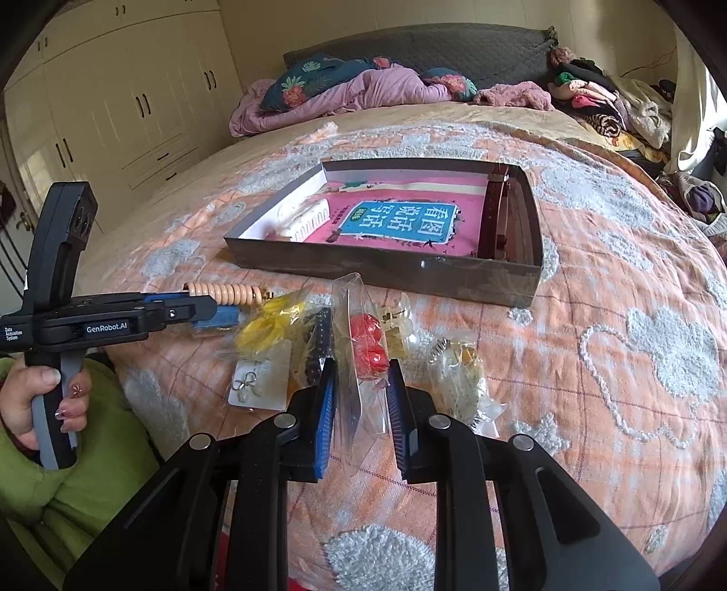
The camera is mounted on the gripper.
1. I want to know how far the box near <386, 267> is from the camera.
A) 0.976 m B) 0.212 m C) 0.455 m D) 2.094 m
B) 0.212 m
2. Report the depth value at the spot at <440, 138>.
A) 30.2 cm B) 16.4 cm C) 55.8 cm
C) 55.8 cm
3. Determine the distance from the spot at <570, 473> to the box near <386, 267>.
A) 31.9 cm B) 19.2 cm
B) 19.2 cm
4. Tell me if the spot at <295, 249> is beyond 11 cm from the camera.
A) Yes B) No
A) Yes
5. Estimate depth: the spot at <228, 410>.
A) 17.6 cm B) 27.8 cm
A) 17.6 cm
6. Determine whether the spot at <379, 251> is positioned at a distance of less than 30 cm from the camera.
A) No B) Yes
B) Yes
